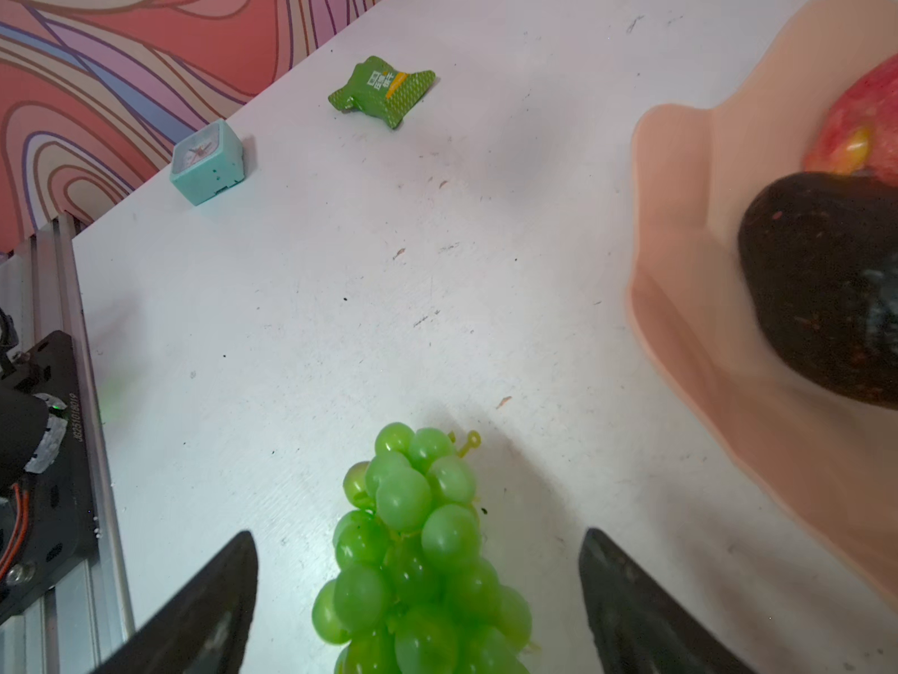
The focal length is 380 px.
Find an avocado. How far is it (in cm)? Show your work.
Location: (855, 249)
Edge pixels: (855, 176), (855, 399)
Size in pixels = 399 - 176 = 223 px
Actual size ≈ 7.4 cm
Depth = focal length × actual size / size in pixels = 380 × 7.4 / 223 = 12.6 cm
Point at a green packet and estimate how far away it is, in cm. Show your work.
Location: (379, 90)
Edge pixels: (372, 115), (389, 65)
Size in pixels = √((389 - 372)² + (115 - 65)²) = 53 px
Actual size ≈ 4.9 cm
Depth = focal length × actual size / size in pixels = 380 × 4.9 / 53 = 35.1 cm
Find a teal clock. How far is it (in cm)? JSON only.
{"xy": [207, 155], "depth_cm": 35.3}
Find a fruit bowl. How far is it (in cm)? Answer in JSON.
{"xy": [862, 469], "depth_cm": 13.2}
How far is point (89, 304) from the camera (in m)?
0.35
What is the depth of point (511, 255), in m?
0.23
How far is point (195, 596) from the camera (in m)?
0.07
